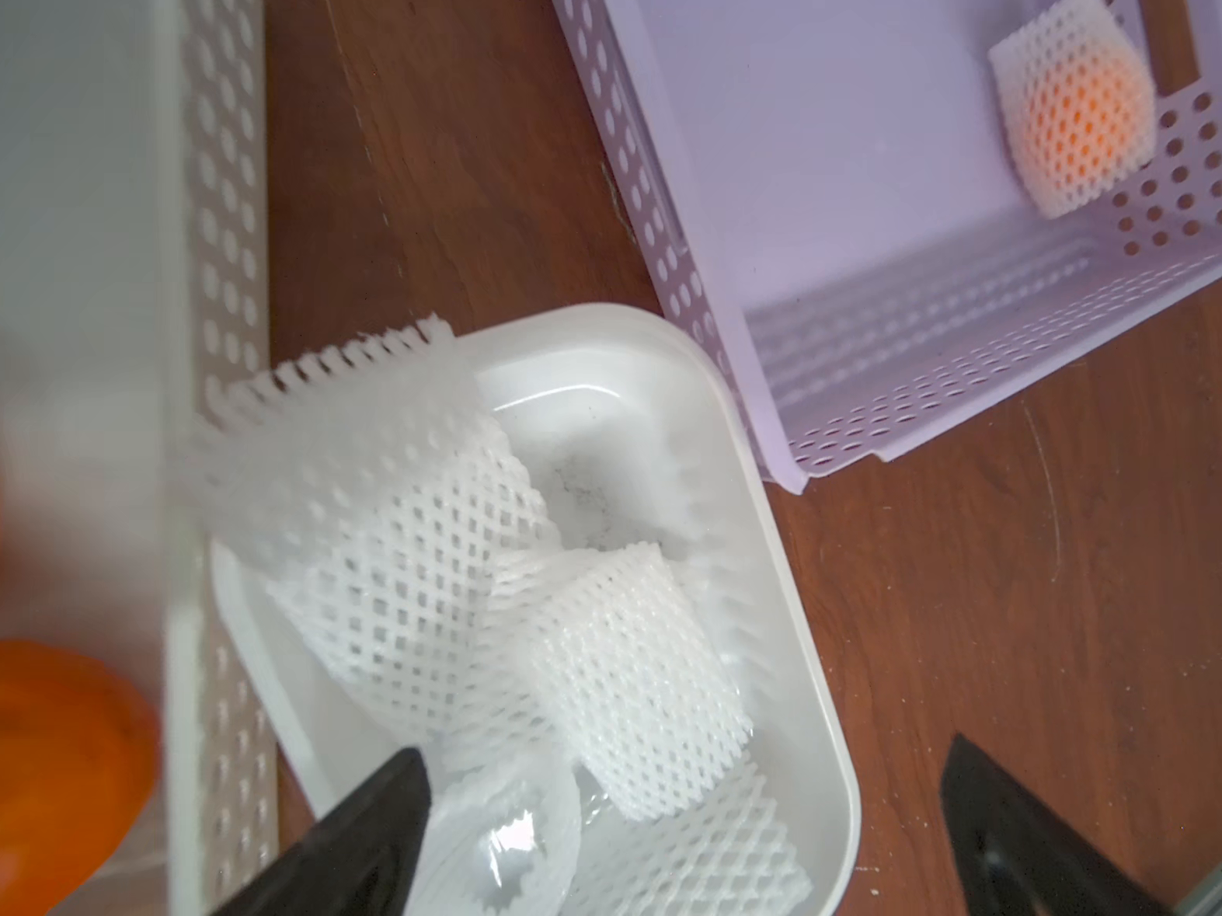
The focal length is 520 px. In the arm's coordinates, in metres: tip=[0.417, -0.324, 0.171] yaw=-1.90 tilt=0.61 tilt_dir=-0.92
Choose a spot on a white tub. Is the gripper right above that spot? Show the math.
White tub: at (795, 628)
Spot straight below the gripper: (600, 635)
Offset right in the image: about 0.076 m
Offset up in the image: about -0.006 m
Image right, in the arm's axes = (cos(yaw), sin(yaw)) = (cos(-1.90), sin(-1.90)) = (-0.323, -0.946)
Image up, in the arm's axes = (-sin(yaw), cos(yaw)) = (0.946, -0.323)
Move = offset right * image right + offset up * image up = 0.076 * (-0.323, -0.946) + (-0.006) * (0.946, -0.323) = (-0.030, -0.070) m
Target = tip + move = (0.417, -0.324) + (-0.030, -0.070) = (0.387, -0.394) m
Length of the move = sqrt((-0.030)^2 + (-0.070)^2) = 0.076 m
Lined up (within 0.02 m)? 0.076 >= 0.02, so no
